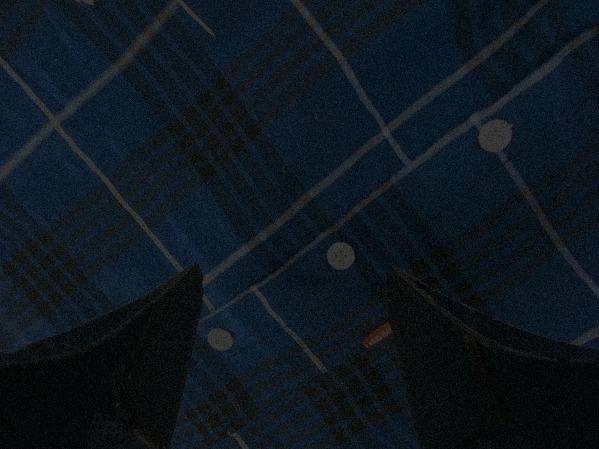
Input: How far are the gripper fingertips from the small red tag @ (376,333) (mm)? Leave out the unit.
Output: 57
